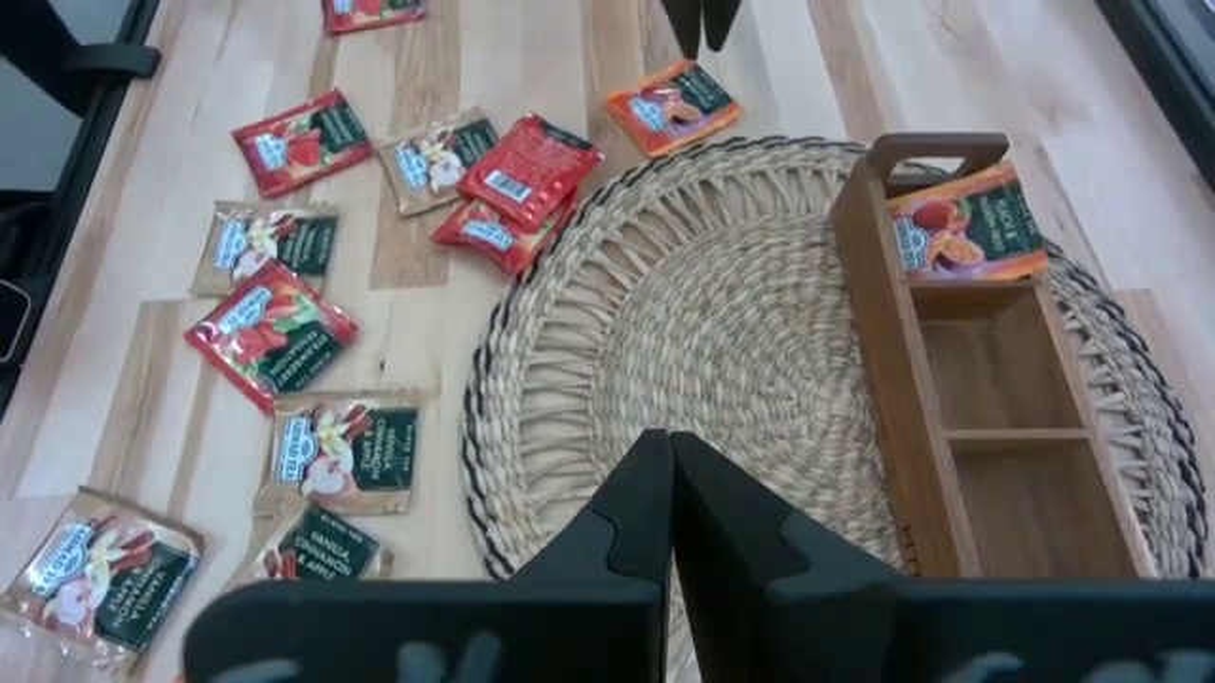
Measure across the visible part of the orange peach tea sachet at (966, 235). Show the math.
True size ≈ 5.4 cm
Endpoints: (949, 182), (981, 278)
Apparent size = √((981 − 949)² + (278 − 182)²) = 101 px
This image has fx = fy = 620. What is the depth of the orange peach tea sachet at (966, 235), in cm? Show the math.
Distance from the camera = focal length × true size / apparent size = 620 × 5.4 / 101 = 33.1 cm
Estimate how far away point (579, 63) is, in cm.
44.0
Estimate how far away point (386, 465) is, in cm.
31.1
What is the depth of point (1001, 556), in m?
0.288
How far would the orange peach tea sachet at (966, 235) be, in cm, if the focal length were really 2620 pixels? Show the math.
Distance from the camera = focal length × true size / apparent size = 2620 × 5.4 / 101 = 140.1 cm
